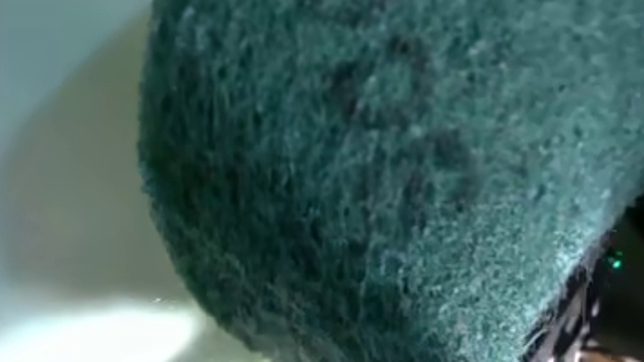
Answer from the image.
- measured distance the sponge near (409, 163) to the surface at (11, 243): 7.0 centimetres
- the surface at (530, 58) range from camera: 6.1 centimetres
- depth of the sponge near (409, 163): 6.3 centimetres
